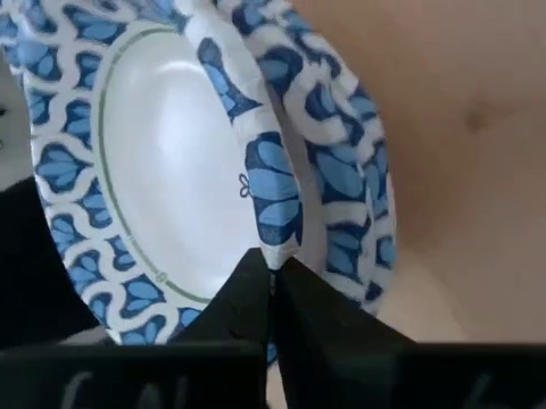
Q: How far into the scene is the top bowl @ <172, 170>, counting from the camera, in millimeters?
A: Somewhere near 170 mm.
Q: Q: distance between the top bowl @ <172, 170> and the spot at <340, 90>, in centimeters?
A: Best guess: 9.1 cm.
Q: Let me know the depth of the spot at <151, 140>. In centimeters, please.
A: Estimated at 17.3 cm.
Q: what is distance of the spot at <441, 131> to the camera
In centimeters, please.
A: Roughly 15.9 cm.
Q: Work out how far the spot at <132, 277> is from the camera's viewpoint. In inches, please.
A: The depth is 7.1 in.
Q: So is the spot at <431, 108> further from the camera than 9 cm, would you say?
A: yes
